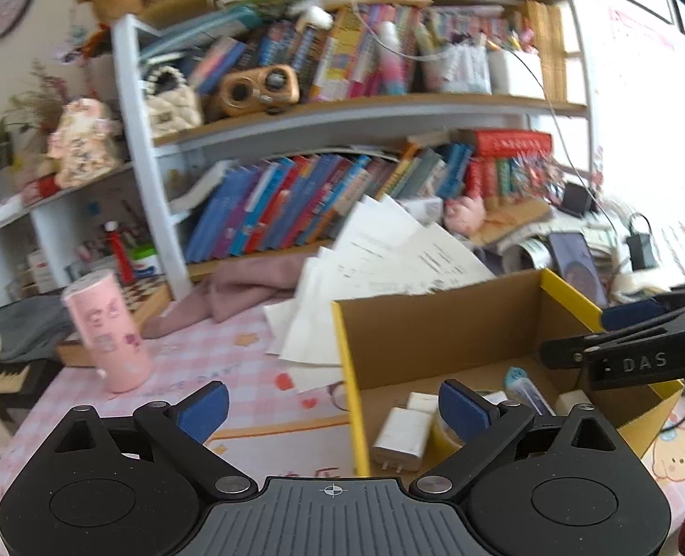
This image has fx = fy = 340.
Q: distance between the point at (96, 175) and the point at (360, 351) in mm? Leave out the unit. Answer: 629
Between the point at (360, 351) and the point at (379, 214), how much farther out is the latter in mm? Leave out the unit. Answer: 284
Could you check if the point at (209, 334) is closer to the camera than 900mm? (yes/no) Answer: yes
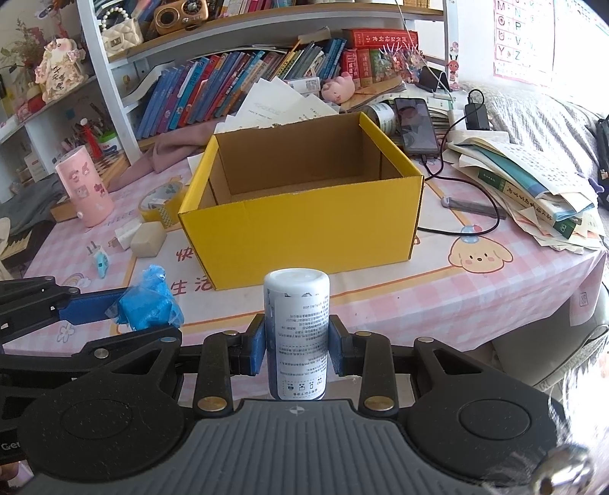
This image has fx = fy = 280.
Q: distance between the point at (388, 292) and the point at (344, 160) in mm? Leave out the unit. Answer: 248
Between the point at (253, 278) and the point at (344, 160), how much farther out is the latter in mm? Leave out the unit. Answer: 126
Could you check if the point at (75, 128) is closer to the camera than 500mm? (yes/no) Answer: no
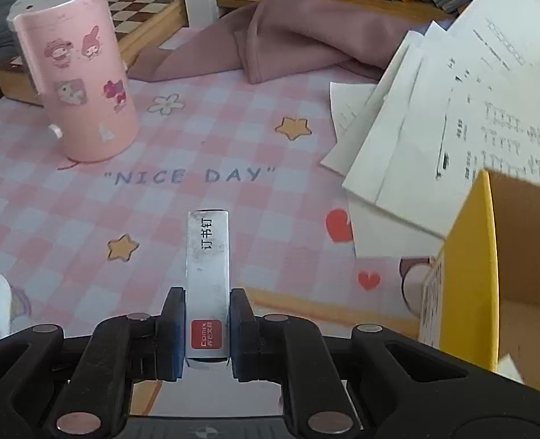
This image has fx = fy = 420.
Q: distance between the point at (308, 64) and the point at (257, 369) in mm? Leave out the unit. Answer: 432
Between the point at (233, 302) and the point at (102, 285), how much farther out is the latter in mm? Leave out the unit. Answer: 184
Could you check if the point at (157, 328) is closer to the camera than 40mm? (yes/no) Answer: no
